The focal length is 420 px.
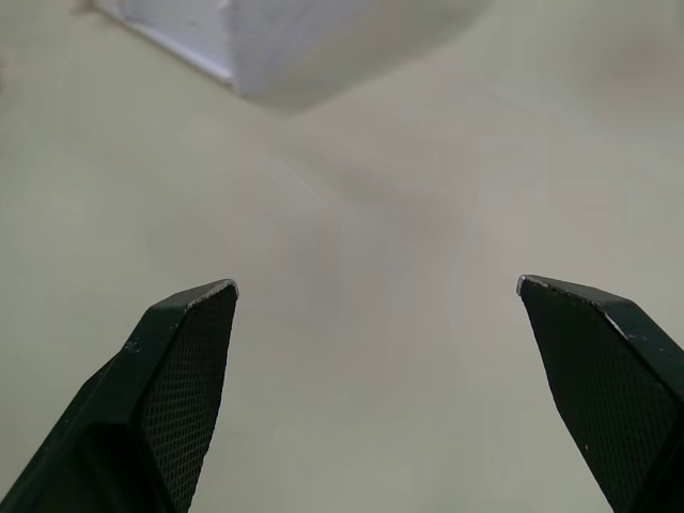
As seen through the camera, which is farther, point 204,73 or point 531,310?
point 204,73

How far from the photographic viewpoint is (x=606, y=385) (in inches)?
2.74

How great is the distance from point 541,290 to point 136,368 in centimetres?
8.1

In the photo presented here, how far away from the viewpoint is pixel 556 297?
0.281 ft

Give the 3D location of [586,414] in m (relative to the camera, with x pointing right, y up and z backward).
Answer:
(0.044, -0.029, -0.076)

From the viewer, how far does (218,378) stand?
87mm

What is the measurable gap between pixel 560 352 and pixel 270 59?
291mm

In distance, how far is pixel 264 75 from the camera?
0.310 m

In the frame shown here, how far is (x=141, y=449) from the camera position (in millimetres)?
57

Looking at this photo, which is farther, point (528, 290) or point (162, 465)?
point (528, 290)

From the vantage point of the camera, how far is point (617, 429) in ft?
0.220

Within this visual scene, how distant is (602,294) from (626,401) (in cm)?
2.0

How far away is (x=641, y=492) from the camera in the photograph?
0.202ft

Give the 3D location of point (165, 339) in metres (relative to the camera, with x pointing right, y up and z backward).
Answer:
(-0.028, -0.014, -0.066)

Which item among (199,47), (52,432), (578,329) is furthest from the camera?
(199,47)

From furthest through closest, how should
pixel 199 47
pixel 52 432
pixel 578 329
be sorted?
pixel 199 47 → pixel 578 329 → pixel 52 432

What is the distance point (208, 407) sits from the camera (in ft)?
0.264

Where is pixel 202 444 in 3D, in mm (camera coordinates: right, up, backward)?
(-26, -35, -76)

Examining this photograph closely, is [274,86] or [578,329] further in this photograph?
[274,86]

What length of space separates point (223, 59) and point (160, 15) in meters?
0.067

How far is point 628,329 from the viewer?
6.7 cm

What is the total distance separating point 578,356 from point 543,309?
1.5 cm
